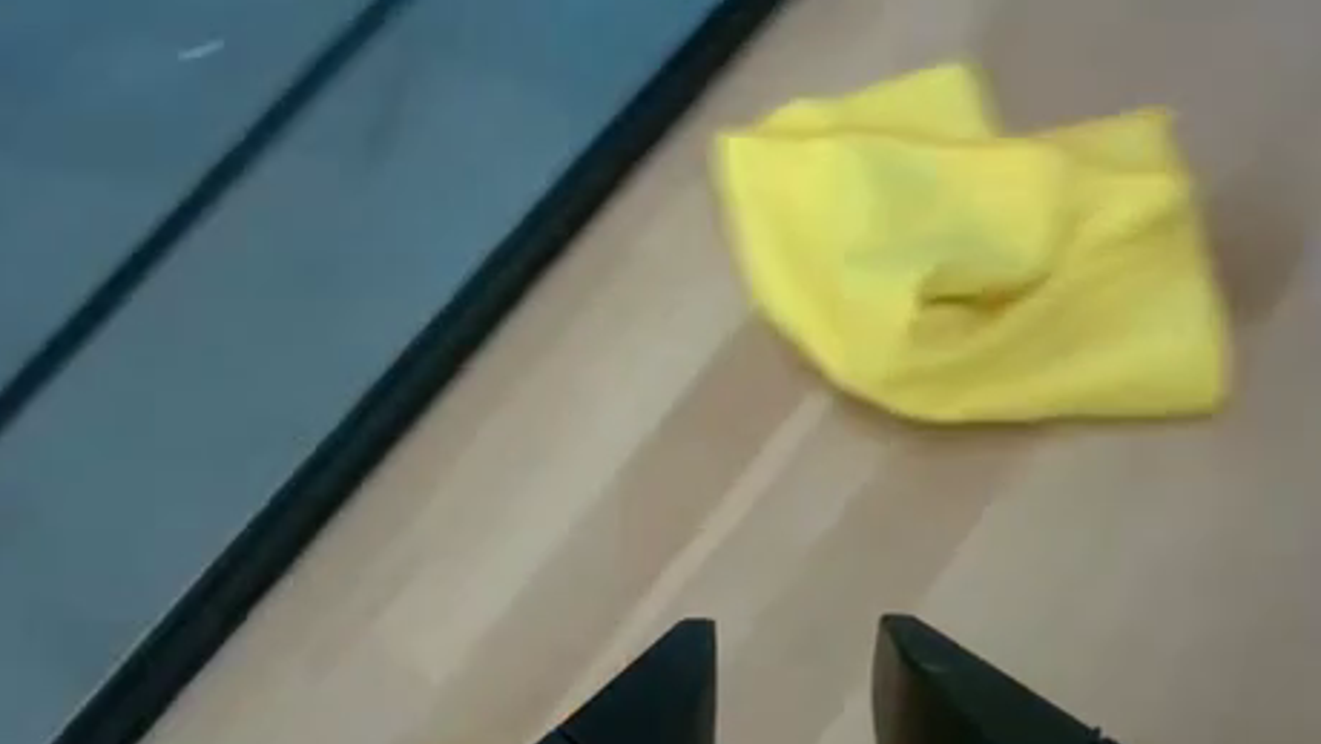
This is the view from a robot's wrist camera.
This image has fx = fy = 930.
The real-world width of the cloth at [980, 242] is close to 21 centimetres.
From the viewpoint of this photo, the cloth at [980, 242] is 40 centimetres away.
